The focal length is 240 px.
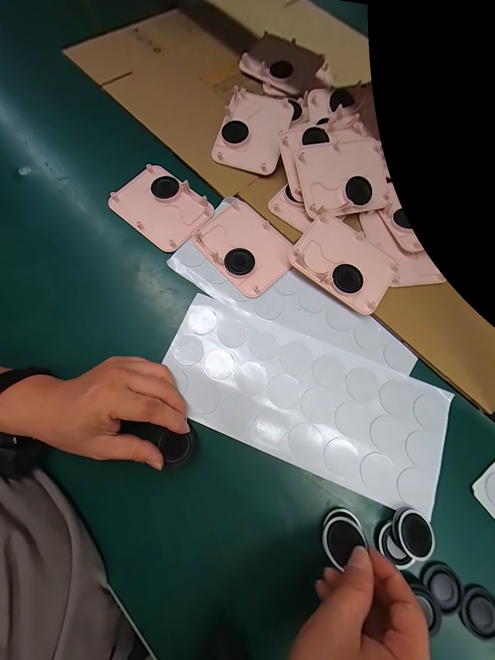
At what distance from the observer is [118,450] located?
21.8 cm

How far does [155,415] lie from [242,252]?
0.711 ft

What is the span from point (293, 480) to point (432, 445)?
0.16 metres

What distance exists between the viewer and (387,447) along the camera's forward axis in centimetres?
26.3

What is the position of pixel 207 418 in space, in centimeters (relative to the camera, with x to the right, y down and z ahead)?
(-4.5, 10.0, 26.7)

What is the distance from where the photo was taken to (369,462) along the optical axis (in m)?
0.26

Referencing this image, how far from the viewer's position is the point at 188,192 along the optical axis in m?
0.33

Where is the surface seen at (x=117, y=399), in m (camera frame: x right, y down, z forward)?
(-0.111, 0.059, 0.202)

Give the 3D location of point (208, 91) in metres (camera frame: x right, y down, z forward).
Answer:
(-0.088, -0.536, 0.532)

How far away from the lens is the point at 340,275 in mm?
290

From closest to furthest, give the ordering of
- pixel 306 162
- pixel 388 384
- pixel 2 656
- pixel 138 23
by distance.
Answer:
pixel 2 656 → pixel 388 384 → pixel 306 162 → pixel 138 23

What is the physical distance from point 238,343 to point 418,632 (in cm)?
25.9

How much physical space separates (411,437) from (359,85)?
0.48 metres

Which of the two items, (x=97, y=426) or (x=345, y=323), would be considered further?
(x=345, y=323)

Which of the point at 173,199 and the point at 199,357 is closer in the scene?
the point at 199,357

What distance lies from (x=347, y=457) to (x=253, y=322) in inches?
7.24

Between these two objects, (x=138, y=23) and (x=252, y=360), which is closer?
(x=252, y=360)

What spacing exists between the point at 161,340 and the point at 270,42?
0.55 m

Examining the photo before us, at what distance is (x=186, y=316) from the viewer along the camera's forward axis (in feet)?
0.96

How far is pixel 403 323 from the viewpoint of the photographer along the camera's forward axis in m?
0.30

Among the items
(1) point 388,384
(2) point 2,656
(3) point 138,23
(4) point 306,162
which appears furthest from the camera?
(3) point 138,23

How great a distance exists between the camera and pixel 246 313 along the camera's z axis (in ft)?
0.98

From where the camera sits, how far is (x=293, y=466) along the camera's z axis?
0.26 metres
